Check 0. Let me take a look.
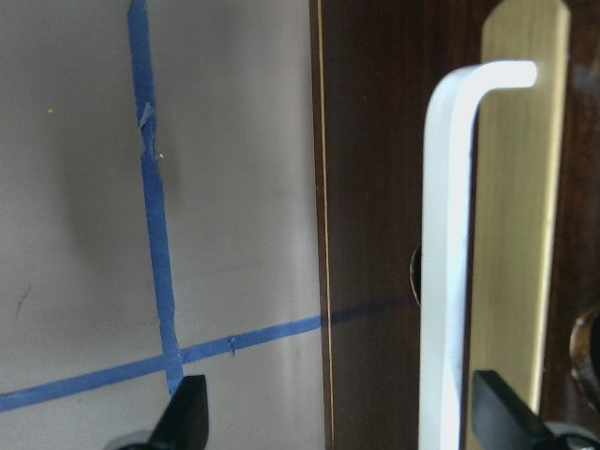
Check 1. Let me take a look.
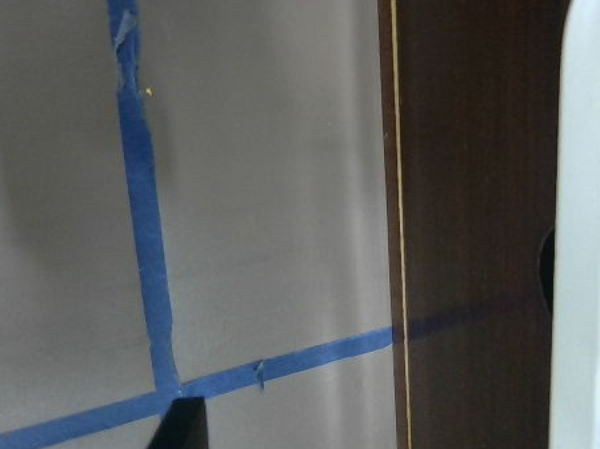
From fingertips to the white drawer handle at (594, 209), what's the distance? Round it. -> approx. 0.08 m
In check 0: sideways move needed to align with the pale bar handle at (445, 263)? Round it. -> 0.03 m right
